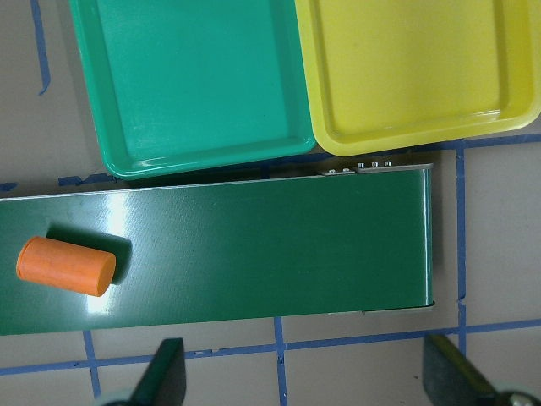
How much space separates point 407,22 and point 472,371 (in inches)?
16.90

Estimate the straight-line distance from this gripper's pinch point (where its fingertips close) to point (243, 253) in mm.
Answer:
258

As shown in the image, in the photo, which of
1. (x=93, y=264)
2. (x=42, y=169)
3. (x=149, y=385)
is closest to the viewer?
(x=149, y=385)

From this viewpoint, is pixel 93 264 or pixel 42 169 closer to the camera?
pixel 93 264

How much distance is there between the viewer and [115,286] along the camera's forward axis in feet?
1.387

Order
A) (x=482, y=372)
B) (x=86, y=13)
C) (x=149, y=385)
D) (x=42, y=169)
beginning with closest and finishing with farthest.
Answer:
(x=149, y=385) → (x=86, y=13) → (x=42, y=169) → (x=482, y=372)

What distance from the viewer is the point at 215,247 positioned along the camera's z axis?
16.30 inches

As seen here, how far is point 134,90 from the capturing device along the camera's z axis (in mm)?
457

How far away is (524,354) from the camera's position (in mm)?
512

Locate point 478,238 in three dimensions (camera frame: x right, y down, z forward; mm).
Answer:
(256, 43, 487)

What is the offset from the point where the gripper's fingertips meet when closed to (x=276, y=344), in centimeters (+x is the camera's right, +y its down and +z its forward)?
(-0.6, 12.5, 34.6)

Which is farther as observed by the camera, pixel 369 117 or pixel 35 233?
pixel 369 117

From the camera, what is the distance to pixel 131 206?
408 millimetres

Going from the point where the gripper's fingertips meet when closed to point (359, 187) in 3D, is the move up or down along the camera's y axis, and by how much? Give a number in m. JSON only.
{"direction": "up", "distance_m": 0.074}

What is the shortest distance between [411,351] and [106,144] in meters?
0.454

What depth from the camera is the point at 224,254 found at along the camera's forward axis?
0.415 metres

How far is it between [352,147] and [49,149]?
35.7 cm

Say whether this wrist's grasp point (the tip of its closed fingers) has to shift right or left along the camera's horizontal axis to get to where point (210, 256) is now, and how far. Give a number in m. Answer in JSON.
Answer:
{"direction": "left", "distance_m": 0.077}

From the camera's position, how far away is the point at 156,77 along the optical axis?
1.492ft

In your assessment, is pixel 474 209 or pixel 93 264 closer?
pixel 93 264

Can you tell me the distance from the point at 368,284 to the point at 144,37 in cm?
37.2

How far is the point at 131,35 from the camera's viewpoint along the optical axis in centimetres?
44.8

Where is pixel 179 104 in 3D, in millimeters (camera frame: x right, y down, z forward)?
(-108, -115, 459)

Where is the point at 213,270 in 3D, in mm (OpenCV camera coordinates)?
(-62, 71, 418)

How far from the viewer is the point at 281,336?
0.504 m

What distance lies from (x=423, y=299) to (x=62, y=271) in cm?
37.7

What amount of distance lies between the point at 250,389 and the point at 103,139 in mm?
363
